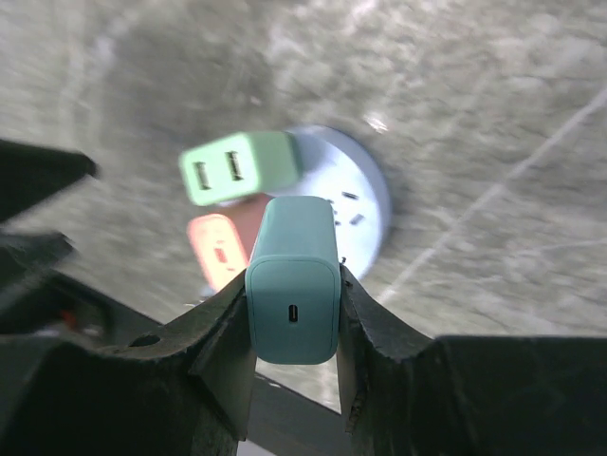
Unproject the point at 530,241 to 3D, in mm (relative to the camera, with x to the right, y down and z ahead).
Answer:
(118, 8, 198)

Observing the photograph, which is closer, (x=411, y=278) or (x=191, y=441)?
(x=191, y=441)

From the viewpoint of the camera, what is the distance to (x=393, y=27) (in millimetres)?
178

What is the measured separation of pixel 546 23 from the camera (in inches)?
6.10

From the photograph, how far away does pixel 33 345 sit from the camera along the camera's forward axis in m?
0.035

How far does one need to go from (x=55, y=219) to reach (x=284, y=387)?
0.290m

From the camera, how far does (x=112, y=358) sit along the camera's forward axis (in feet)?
0.140

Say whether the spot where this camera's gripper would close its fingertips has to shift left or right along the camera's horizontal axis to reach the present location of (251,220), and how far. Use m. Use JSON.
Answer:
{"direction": "left", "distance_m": 0.024}

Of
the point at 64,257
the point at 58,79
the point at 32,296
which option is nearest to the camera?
the point at 64,257

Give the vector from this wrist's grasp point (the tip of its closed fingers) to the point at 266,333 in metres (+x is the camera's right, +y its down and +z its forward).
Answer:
(-0.008, 0.014, -0.036)

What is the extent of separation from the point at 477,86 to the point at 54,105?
31.8 centimetres

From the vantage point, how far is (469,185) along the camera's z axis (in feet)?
0.650

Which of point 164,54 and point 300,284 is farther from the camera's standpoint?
point 164,54

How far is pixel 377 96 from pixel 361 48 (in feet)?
0.081

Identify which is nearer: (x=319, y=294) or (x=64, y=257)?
(x=319, y=294)

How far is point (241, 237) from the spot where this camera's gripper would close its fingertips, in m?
0.045

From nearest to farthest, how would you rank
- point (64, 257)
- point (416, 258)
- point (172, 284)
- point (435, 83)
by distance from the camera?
1. point (64, 257)
2. point (435, 83)
3. point (416, 258)
4. point (172, 284)

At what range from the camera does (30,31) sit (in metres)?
0.276

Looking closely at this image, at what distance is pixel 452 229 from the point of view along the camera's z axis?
213 mm

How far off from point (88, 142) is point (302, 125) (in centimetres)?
19.9

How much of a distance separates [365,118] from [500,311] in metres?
0.140

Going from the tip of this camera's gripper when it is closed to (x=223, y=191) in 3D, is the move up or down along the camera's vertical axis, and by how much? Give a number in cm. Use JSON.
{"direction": "up", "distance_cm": 3.4}

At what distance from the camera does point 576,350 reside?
0.108 feet

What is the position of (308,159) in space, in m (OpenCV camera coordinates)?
(-0.001, -0.033, 0.183)

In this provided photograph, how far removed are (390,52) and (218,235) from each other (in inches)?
4.89

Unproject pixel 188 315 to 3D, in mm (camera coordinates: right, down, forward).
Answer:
(-30, 22, 92)

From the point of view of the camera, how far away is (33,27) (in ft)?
0.896
